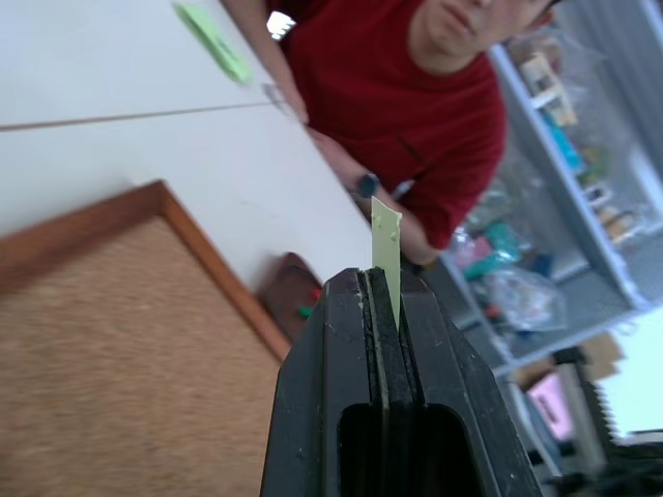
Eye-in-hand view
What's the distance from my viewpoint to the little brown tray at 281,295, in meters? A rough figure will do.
~0.28 m.
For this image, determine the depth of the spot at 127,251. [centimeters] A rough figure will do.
~19 cm.
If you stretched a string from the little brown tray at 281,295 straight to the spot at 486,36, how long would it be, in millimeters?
~539 mm.
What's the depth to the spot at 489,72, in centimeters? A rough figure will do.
~76 cm.
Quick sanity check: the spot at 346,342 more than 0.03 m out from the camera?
Yep.
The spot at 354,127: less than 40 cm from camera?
Nope.
